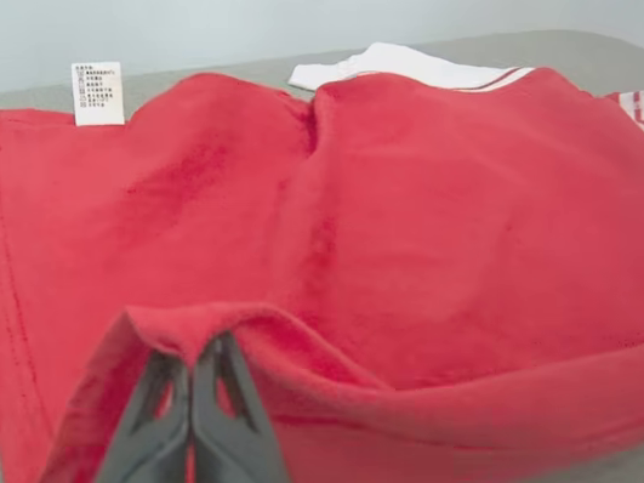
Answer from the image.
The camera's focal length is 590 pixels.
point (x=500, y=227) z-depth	31.8 centimetres
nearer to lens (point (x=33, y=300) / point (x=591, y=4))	Point (x=33, y=300)
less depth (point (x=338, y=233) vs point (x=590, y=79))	Point (x=338, y=233)
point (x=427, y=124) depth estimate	38.0 centimetres
